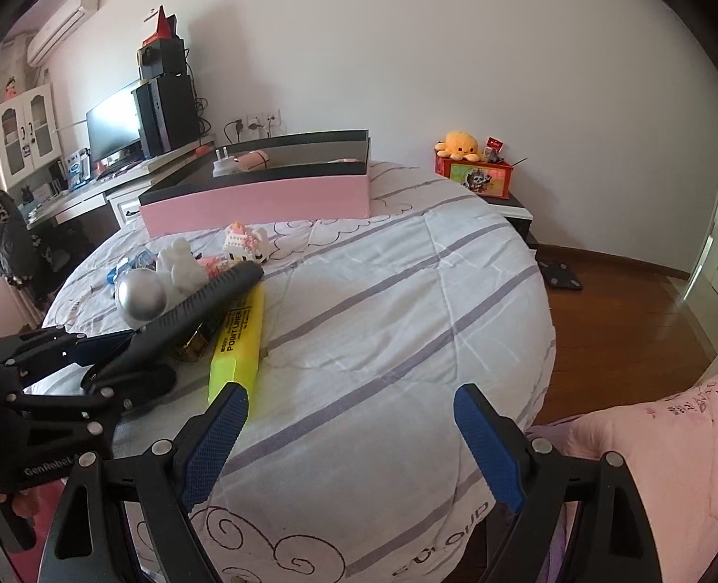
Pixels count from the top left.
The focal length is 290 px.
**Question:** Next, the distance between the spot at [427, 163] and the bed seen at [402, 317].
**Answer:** approximately 1336 millimeters

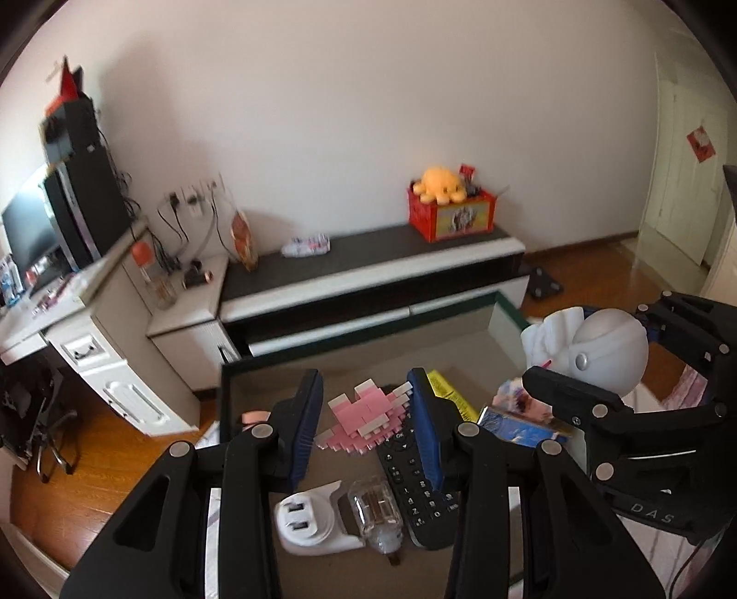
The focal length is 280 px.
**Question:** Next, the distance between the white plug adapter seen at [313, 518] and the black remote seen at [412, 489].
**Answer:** approximately 76 millimeters

